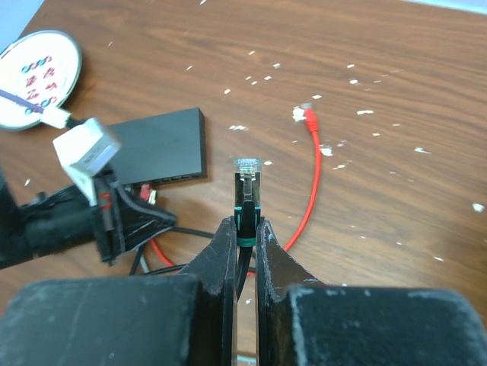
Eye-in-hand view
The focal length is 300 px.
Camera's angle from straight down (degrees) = 21
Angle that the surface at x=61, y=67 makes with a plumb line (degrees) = 82
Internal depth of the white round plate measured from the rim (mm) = 13
